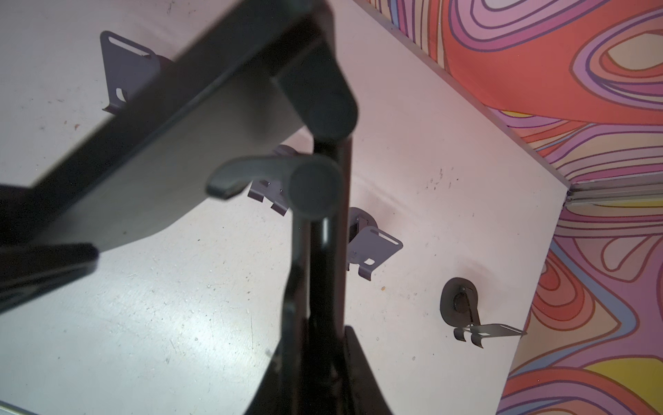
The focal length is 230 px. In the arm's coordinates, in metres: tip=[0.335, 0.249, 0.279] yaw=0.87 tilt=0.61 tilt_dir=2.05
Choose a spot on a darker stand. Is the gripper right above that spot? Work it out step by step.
Darker stand: pixel (461, 301)
Going straight down, the gripper lands at: (321, 339)
Error right in the image ≈ 0.335 m
Error up in the image ≈ -0.075 m, after correcting for the viewing angle (in raw pixels, the point is above the landing spot)
Image right, in the arm's axes = (cos(yaw), sin(yaw)) = (cos(0.87), sin(0.87)) = (0.645, 0.764)
Image up, in the arm's axes = (-sin(yaw), cos(yaw)) = (-0.764, 0.645)
Move = error right · image right + error up · image up = 0.335 · (0.645, 0.764) + (-0.075) · (-0.764, 0.645) = (0.273, 0.208) m
Goal = tip + move = (0.335, 0.249) + (0.273, 0.208) = (0.608, 0.457) m
Length of the move = √(0.273² + 0.208²) = 0.343 m
Lined up (within 0.02 m)? 0.343 ≥ 0.02, so no
